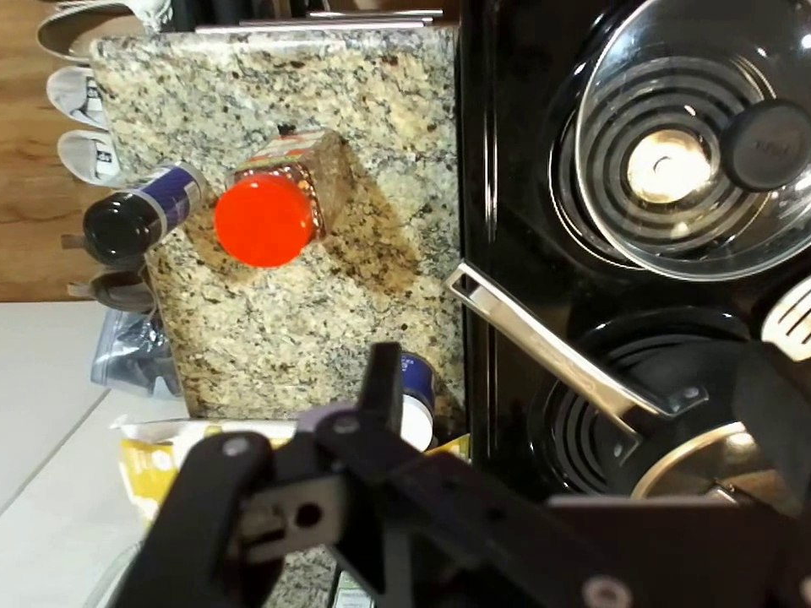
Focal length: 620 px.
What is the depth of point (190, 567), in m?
0.081
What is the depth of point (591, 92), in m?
0.414
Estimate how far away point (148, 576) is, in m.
0.080
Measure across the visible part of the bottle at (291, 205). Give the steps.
True size ≈ 7.2 cm
Edges: (254, 155), (317, 239)
Apparent size = sqrt((317 - 254)^2 + (239 - 155)^2) = 105 px
